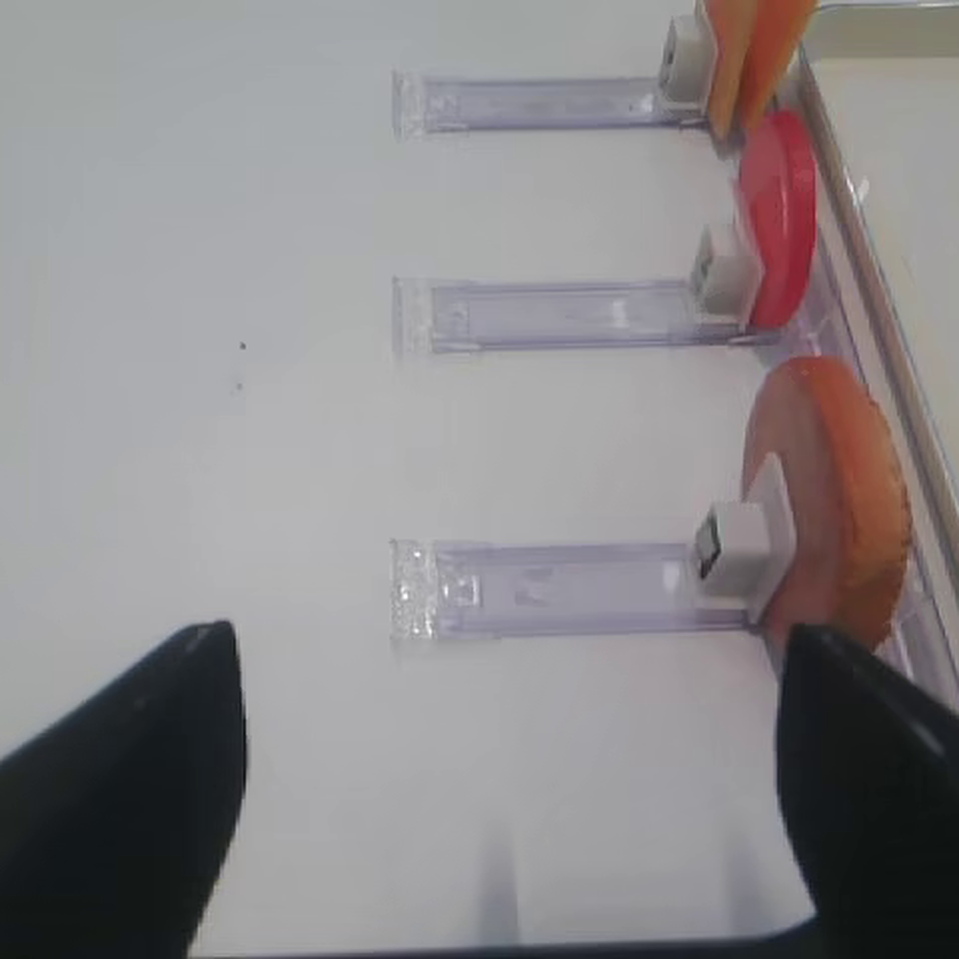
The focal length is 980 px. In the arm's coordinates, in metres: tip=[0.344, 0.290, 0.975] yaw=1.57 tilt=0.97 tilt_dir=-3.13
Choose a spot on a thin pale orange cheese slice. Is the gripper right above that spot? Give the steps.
Thin pale orange cheese slice: at (756, 68)
Spot straight below the gripper: (518, 919)
Gap right in the picture: about 0.113 m
Gap up in the picture: about 0.340 m
Picture right, in the arm's axes = (cos(yaw), sin(yaw)) = (cos(1.57), sin(1.57)) = (0.001, 1.000)
Picture up, in the arm's axes = (-sin(yaw), cos(yaw)) = (-1.000, 0.001)
Move = gap right * picture right + gap up * picture up = 0.113 * (0.001, 1.000) + 0.340 * (-1.000, 0.001) = (-0.340, 0.113) m
New position = tip + move = (0.344, 0.290) + (-0.340, 0.113) = (0.004, 0.403) m
Length of the move = sqrt((-0.340)^2 + 0.113^2) = 0.358 m
Lined up (within 0.02 m)? 0.358 >= 0.02, so no
